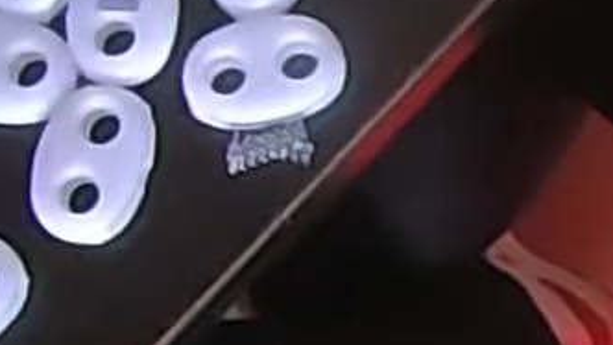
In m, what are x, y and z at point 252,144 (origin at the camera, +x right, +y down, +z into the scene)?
(-0.008, -0.004, 0.190)

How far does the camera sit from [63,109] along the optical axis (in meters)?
0.191

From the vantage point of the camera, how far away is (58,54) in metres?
0.194

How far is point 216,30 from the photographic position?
0.634ft

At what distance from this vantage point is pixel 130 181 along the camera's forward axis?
0.189 meters

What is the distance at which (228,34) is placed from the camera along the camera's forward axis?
0.628 feet

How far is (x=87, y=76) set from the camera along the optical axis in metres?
0.193

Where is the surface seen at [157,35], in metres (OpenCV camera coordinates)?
(-0.021, -0.019, 0.193)

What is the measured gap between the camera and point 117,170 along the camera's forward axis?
0.620 feet

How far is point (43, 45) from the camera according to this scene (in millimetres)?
194

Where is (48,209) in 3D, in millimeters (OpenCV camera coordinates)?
(-36, 5, 188)

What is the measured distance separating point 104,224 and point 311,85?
3.5 centimetres

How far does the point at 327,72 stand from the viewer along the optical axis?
0.189 m
